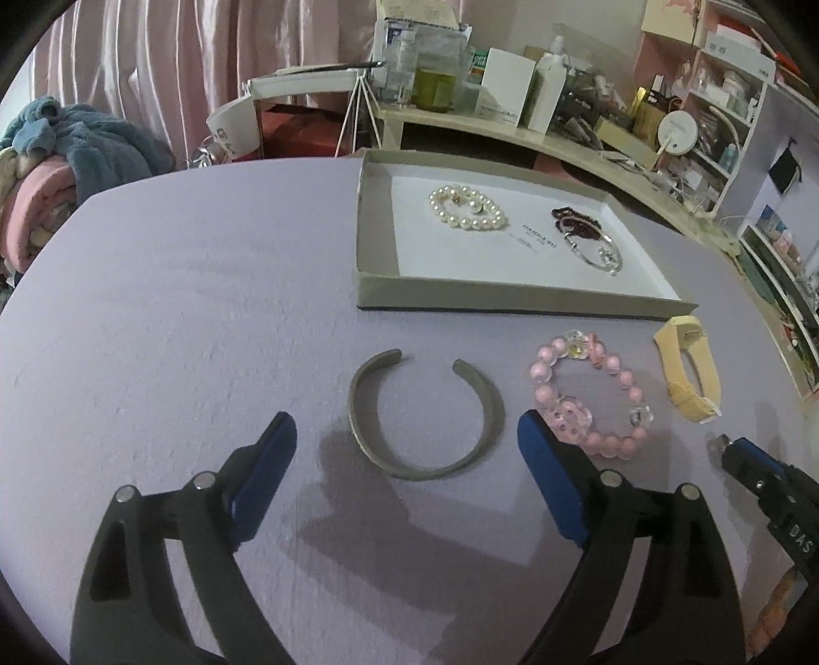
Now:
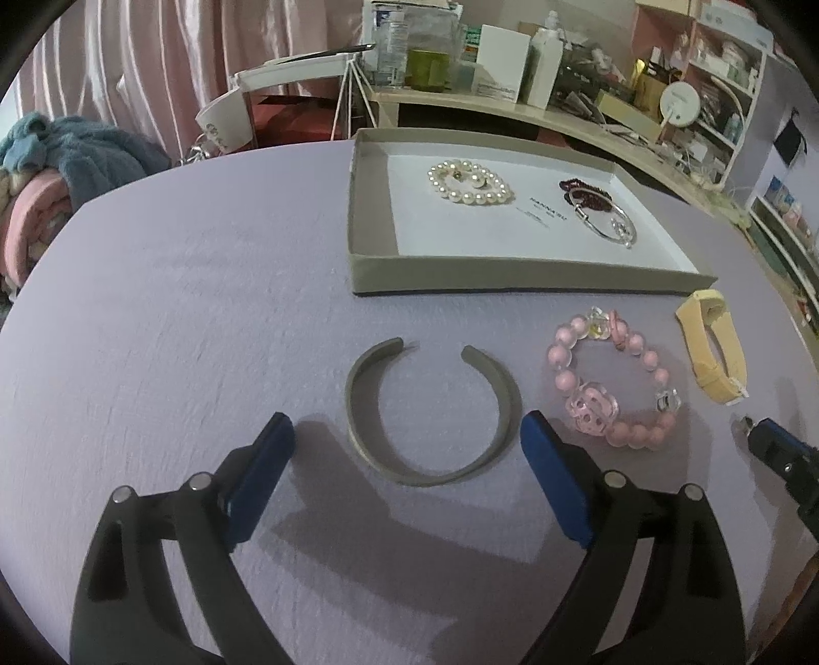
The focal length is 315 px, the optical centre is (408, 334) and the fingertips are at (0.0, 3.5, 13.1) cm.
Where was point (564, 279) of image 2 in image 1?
[549, 303]
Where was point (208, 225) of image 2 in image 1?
[218, 232]
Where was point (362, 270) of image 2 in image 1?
[367, 287]
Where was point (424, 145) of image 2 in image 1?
[427, 168]
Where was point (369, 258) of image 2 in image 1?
[374, 276]
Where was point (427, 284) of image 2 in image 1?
[424, 302]
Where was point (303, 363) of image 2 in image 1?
[309, 369]
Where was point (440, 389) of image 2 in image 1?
[432, 396]
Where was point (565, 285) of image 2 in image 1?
[550, 309]
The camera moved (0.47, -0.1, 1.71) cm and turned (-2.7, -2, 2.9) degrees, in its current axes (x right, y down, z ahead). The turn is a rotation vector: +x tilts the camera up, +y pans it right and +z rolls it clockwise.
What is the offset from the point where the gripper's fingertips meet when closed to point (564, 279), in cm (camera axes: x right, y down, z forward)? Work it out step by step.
Same point in image 1: (549, 303)
Lens distortion: too large to triangulate
Estimated depth ≈ 16.1 cm
Right of the camera ≈ 8.8 cm
Down from the camera ≈ -3.1 cm
From the fingertips = (right, down, depth) − fingertips = (8.8, -3.1, 16.1) − (0.0, 3.5, 13.1) = (8.8, -6.6, 3.0) cm
Is that point where the fingertips would close? no
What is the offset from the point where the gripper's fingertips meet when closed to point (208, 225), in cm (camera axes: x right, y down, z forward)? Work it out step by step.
Same point in image 1: (218, 232)
Lens distortion: too large to triangulate
Estimated depth ≈ 19.6 cm
Right of the camera ≈ -15.4 cm
Down from the camera ≈ -8.4 cm
From the fingertips = (right, down, depth) − fingertips = (-15.4, -8.4, 19.6) − (0.0, 3.5, 13.1) = (-15.4, -11.9, 6.5) cm
Is that point where the fingertips would close? no
